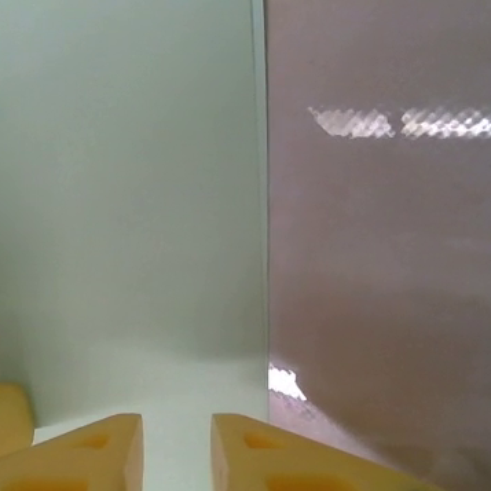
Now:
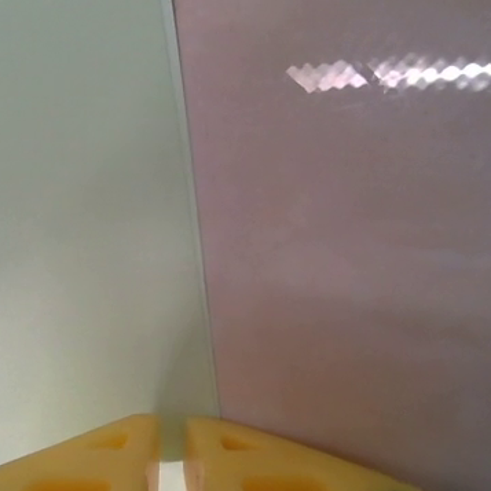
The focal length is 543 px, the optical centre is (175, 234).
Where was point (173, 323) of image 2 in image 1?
[239, 294]
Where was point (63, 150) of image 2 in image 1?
[163, 147]
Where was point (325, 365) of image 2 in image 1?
[364, 332]
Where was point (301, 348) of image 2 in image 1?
[345, 317]
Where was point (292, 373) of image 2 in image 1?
[335, 339]
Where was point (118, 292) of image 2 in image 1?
[195, 266]
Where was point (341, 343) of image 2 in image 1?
[379, 313]
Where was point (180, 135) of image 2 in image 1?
[262, 140]
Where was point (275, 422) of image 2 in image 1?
[317, 382]
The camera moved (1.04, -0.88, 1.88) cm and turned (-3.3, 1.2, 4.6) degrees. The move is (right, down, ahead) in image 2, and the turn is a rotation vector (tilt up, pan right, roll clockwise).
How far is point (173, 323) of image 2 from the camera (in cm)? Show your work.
Match in image 1: (239, 294)
Lens distortion: small
With the camera's turn undone = (239, 294) rotated by (3.3, -1.2, -4.6) degrees = (231, 258)
Parallax in y = 258 - 323 = -65 px
Pixels from centre = 258 - 234 = 24 px
Depth = (focal length * move down - pixels from centre * move ahead) / parallax = (543 * (-0.88) - 24 * 1.88) / (-65) = (-477.84 - 45.12) / (-65) = -522.96 / (-65) = 8.0 cm
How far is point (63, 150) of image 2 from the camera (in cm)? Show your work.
Match in image 1: (163, 147)
Lens distortion: small
With the camera's turn undone = (163, 147) rotated by (3.3, -1.2, -4.6) degrees = (143, 116)
Parallax in x = 143 - 63 = 80 px
Pixels from centre = 143 - 175 = -32 px
Depth = (focal length * move right - pixels from centre * move ahead) / parallax = (543 * 1.04 - (-32) * 1.88) / 80 = (564.72 - (-60.16)) / 80 = 624.88 / 80 = 7.8 cm
